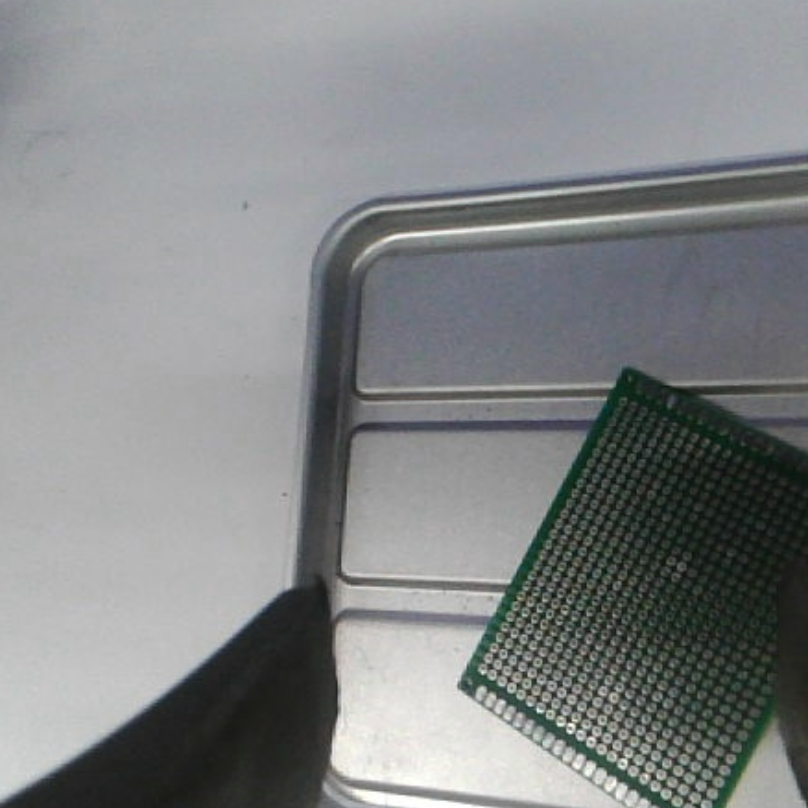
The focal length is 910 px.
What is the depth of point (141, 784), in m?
0.073
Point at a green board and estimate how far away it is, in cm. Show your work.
Pixel: (626, 653)
Opposite edges: (578, 769), (756, 429)
Size in pixels = sqrt((756 - 578)^2 + (769 - 429)^2) = 384 px
Physical size ≈ 8.1 cm
Distance from the camera = focal length * physical size / size in pixels = 910 * 8.1 / 384 = 19.2 cm
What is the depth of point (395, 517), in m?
0.217
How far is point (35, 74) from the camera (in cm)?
28.7
